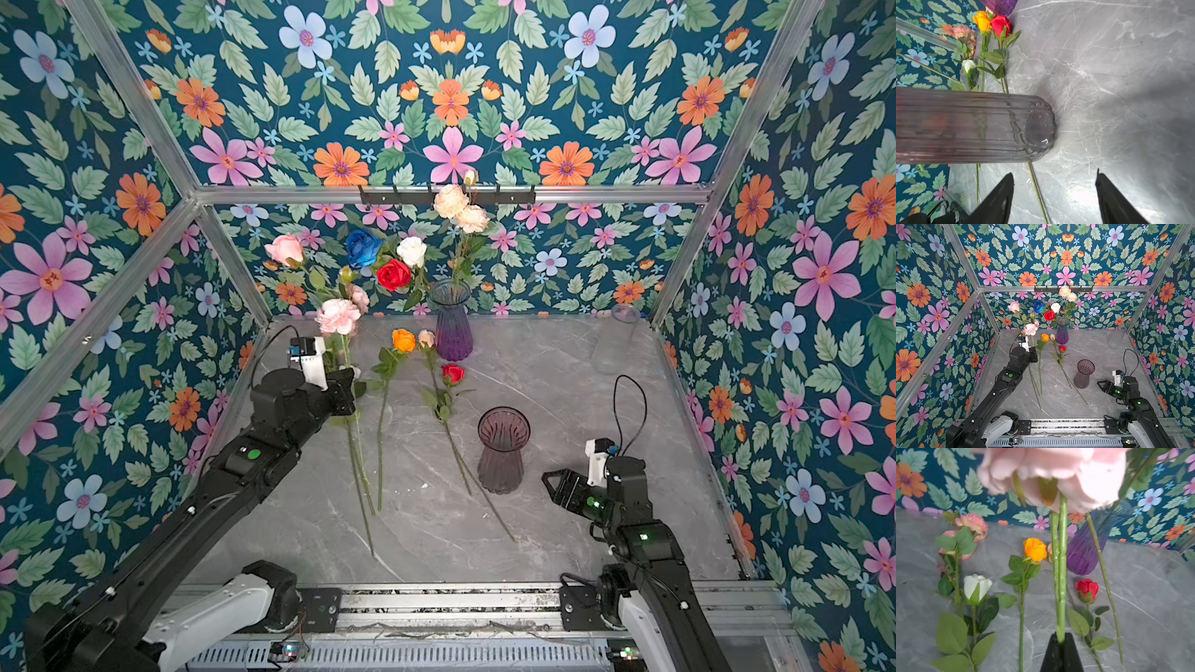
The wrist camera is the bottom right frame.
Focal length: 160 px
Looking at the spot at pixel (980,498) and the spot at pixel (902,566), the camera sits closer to the spot at pixel (902,566).
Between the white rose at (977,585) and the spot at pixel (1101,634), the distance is 30.7 centimetres.
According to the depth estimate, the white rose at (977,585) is 34.0 centimetres from the camera.
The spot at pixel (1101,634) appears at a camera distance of 37.4 centimetres.
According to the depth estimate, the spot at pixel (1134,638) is 38.7 centimetres from the camera.
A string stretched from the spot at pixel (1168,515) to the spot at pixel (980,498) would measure 71.0 centimetres.
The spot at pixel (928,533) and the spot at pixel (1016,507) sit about 24.3 centimetres from each other.
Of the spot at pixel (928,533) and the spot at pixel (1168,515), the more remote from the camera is the spot at pixel (1168,515).
